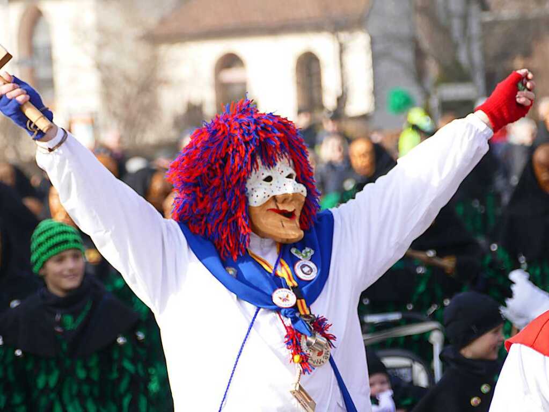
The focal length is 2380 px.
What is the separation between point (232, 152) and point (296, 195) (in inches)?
11.5

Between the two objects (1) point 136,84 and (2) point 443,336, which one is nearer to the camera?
(2) point 443,336

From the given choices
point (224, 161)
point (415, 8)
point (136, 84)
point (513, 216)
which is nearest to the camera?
point (224, 161)

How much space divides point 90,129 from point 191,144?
21483mm

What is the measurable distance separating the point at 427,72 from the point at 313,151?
139 ft

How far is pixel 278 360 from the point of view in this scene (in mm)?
8070

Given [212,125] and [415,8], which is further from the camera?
[415,8]

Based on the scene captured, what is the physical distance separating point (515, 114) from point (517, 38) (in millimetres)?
60167

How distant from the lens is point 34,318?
11.6 metres

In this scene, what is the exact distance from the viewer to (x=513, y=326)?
41.7 feet

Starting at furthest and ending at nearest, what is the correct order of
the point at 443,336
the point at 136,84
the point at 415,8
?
the point at 136,84
the point at 415,8
the point at 443,336

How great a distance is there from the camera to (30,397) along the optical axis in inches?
464

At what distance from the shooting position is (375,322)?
14.2 m

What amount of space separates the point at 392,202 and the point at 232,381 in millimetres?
982

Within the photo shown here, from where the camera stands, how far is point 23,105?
750 cm

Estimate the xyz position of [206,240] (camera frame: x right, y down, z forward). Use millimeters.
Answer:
(-243, 122, 8461)

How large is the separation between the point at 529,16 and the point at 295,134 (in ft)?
192

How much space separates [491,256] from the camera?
1482cm

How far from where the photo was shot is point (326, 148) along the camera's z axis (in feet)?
77.7

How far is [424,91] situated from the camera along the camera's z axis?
65750 millimetres

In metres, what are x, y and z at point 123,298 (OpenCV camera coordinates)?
(-0.87, 0.53, 13.72)

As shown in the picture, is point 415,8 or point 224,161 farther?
point 415,8

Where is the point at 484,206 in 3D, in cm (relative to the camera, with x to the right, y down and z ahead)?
(200, 1, 2266)
